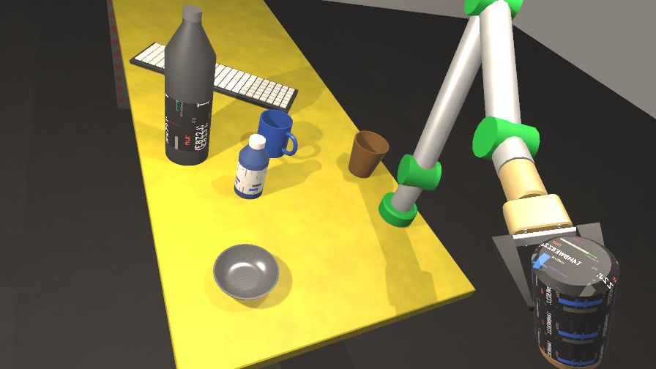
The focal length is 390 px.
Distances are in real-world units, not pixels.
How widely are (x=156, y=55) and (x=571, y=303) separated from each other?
43.22 inches

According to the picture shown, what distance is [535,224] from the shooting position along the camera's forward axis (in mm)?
437

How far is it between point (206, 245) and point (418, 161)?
1.411ft

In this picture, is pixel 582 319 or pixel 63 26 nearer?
pixel 582 319

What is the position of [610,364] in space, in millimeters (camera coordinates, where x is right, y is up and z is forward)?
(1132, -721, 1564)

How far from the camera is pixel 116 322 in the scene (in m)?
1.178

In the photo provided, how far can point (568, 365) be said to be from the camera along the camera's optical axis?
0.390 metres

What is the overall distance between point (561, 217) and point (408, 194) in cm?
38.9

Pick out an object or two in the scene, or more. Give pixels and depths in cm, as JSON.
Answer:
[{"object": "jar", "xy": [573, 300], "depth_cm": 31.6}, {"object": "mug", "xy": [275, 135], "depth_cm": 86.5}, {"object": "bottle", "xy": [252, 168], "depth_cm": 74.1}, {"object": "cup", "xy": [364, 158], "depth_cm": 89.5}]

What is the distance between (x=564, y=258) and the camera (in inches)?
13.10

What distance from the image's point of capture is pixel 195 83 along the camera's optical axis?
0.694 metres

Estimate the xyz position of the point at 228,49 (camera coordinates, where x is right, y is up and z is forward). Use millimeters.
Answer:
(-314, 428, 1235)

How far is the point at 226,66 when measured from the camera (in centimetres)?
112.0

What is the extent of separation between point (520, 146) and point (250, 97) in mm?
718

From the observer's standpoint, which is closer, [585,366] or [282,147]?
[585,366]

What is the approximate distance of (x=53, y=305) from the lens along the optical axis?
1164 mm

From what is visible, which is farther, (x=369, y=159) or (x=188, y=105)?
(x=369, y=159)

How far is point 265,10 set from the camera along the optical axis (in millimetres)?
1548
